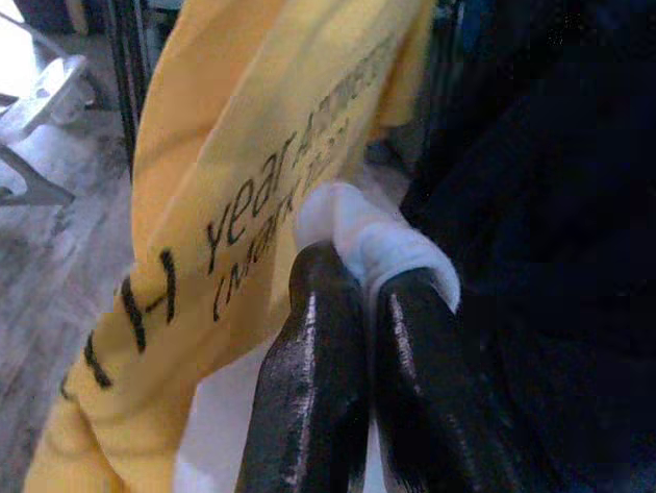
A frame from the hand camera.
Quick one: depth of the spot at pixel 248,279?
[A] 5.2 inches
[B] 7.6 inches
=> A
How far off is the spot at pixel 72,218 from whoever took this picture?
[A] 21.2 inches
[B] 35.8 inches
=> B
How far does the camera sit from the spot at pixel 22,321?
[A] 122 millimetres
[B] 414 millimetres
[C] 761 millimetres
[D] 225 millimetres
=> C
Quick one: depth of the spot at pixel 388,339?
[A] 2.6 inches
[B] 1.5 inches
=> A
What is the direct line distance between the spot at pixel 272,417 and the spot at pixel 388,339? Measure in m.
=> 0.022 metres
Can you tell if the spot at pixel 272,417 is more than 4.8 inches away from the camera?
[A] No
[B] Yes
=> A
